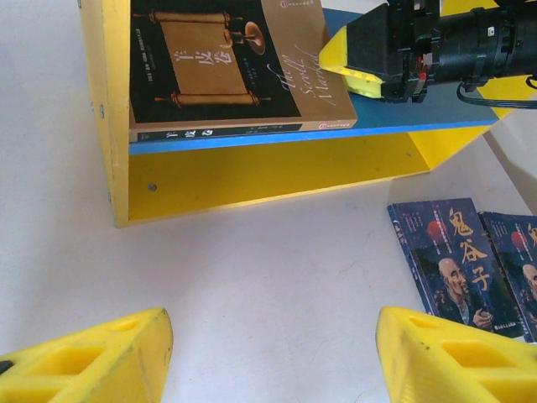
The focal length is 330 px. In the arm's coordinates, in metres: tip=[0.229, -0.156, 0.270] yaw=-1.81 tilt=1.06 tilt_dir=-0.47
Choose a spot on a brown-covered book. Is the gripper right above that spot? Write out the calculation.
Brown-covered book: pixel (222, 67)
Going straight down, the gripper lands at: (169, 382)
Gap right in the image ~ -0.009 m (measured parallel to the ground, though from here the point appears right of the landing spot)
Gap up in the image ~ 0.228 m
Image right, in the arm's axes = (cos(yaw), sin(yaw)) = (cos(-1.81), sin(-1.81)) = (-0.237, -0.972)
Image up, in the arm's axes = (-sin(yaw), cos(yaw)) = (0.972, -0.237)
Move = gap right * image right + gap up * image up = -0.009 * (-0.237, -0.972) + 0.228 * (0.972, -0.237) = (0.224, -0.045) m
Goal = tip + move = (0.229, -0.156) + (0.224, -0.045) = (0.453, -0.201) m
Distance to move = sqrt(0.224**2 + (-0.045)**2) = 0.228 m
Lined up (within 0.02 m)? 0.228 >= 0.02, so no
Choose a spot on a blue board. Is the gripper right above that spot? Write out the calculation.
Blue board: pixel (440, 111)
Going straight down, the gripper lands at: (169, 382)
Gap right in the image ~ 0.267 m
Gap up in the image ~ 0.293 m
Image right, in the arm's axes = (cos(yaw), sin(yaw)) = (cos(-1.81), sin(-1.81)) = (-0.237, -0.972)
Image up, in the arm's axes = (-sin(yaw), cos(yaw)) = (0.972, -0.237)
Move = gap right * image right + gap up * image up = 0.267 * (-0.237, -0.972) + 0.293 * (0.972, -0.237) = (0.222, -0.329) m
Goal = tip + move = (0.229, -0.156) + (0.222, -0.329) = (0.451, -0.485) m
Distance to move = sqrt(0.222**2 + (-0.329)**2) = 0.397 m
Lined up (within 0.02 m)? 0.397 >= 0.02, so no
